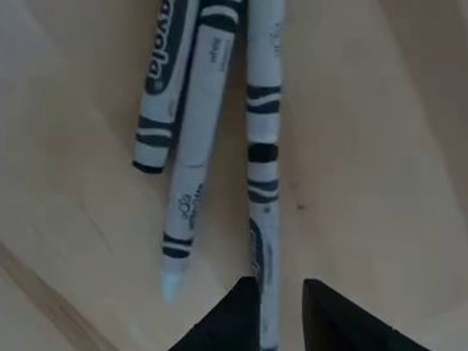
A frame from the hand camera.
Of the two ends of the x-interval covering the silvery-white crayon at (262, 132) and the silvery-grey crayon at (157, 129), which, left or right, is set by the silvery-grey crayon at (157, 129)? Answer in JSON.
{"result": "left"}
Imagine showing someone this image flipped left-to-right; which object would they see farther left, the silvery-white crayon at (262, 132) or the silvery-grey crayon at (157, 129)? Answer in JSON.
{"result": "the silvery-white crayon"}
